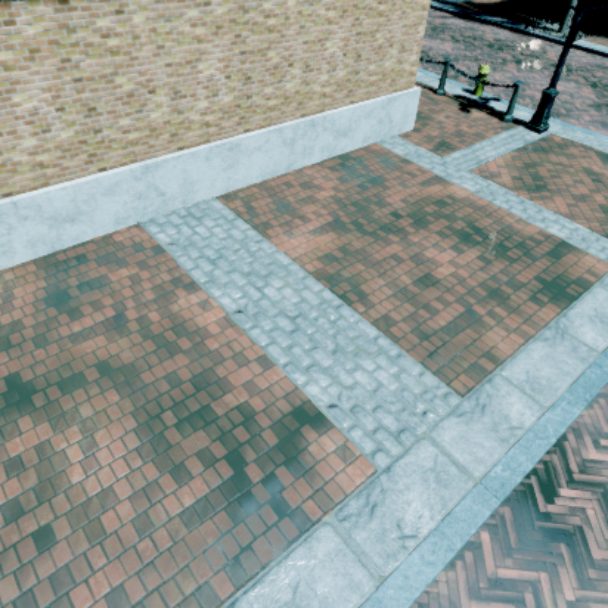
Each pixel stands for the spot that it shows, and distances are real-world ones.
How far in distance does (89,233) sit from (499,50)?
15.0 m

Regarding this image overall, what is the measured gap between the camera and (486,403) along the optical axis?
4.92 metres

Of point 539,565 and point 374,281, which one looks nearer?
point 539,565

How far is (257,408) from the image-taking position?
15.9 feet

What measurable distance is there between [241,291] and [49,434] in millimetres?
2578

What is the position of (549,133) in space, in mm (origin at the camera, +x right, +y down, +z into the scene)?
(5492, -3815, 10181)

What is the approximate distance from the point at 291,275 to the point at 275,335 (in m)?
1.11

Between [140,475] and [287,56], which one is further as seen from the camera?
[287,56]

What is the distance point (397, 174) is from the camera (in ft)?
28.0

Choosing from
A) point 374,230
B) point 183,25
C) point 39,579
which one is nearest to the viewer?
point 39,579

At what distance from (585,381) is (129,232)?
6233mm

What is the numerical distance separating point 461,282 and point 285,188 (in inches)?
134

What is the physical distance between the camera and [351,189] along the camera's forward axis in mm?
8078

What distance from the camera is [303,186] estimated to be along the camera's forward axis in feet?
26.5

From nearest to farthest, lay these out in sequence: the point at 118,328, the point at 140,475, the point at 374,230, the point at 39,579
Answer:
the point at 39,579 < the point at 140,475 < the point at 118,328 < the point at 374,230

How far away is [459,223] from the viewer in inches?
293

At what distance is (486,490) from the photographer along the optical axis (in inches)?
167

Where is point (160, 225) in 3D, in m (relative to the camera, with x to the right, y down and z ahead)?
(-2.11, -1.18, 7.06)

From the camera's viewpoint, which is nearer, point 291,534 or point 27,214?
point 291,534

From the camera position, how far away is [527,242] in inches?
280

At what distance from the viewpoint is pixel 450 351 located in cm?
546

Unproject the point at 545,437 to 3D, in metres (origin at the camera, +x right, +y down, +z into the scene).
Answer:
(2.41, 1.32, 4.64)

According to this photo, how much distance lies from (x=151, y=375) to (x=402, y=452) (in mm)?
2693
